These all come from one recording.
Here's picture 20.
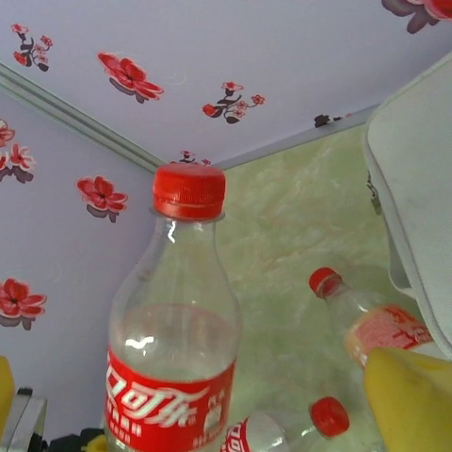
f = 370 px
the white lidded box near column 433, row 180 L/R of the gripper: Right.
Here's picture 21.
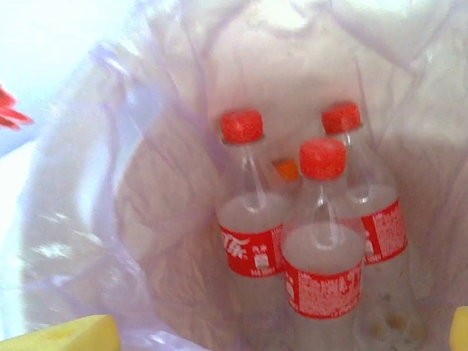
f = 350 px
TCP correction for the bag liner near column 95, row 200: Left by 8 cm and up by 1 cm.
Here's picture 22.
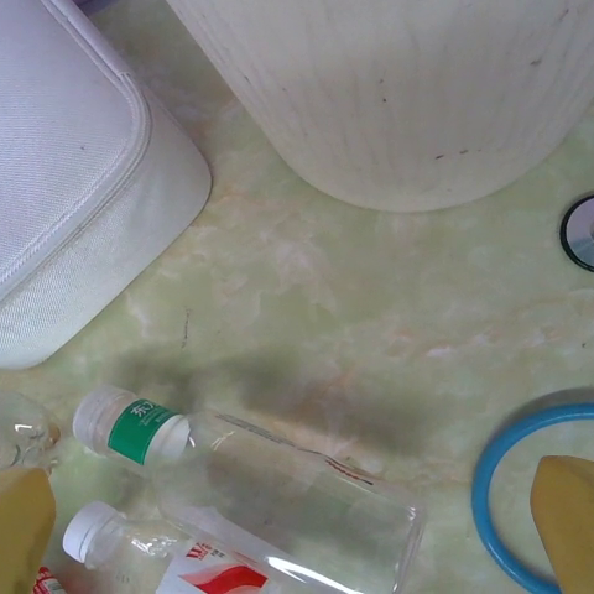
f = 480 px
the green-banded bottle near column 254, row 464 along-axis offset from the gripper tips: 12 cm.
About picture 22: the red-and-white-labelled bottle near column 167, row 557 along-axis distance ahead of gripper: 10 cm.
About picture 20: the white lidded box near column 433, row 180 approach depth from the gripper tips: 19 cm.
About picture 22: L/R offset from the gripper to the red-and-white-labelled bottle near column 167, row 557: Left by 6 cm.
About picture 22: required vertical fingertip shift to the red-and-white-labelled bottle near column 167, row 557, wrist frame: Down by 16 cm.
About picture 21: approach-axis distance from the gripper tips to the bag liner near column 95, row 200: 6 cm.
